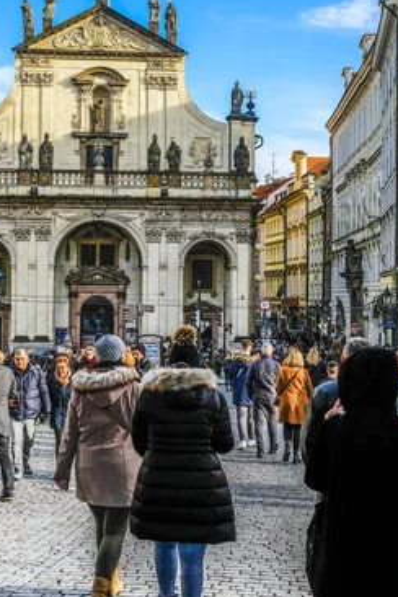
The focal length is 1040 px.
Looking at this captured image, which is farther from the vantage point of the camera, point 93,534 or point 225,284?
point 225,284

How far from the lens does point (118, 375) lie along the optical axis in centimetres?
727

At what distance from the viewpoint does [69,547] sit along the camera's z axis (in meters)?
9.38

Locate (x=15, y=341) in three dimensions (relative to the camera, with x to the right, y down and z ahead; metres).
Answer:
(-8.95, 2.10, 50.69)

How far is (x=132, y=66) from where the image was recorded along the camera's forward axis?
53.0m

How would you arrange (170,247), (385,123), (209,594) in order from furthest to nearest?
(170,247) → (385,123) → (209,594)

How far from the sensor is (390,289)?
3534 cm

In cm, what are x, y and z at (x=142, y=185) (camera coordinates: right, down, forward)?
(-282, -569, 5195)

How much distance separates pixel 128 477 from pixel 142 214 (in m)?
44.9

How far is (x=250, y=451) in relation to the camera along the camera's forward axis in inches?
681

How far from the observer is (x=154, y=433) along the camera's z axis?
6374 mm

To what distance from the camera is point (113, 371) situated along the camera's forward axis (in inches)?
287

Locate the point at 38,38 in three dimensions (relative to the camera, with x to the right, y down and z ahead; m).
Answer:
(-8.20, -13.29, 52.40)

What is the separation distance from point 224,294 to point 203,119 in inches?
358

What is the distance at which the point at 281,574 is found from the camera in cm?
852

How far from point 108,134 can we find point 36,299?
9200 mm

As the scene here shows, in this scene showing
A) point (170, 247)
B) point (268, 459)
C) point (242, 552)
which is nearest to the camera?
point (242, 552)

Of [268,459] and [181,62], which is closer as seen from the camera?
[268,459]

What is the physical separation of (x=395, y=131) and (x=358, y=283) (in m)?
14.5

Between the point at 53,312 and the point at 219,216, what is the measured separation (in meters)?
9.59

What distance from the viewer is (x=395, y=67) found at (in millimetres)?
33390

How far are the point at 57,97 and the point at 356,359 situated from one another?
4981cm

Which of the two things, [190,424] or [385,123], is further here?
[385,123]
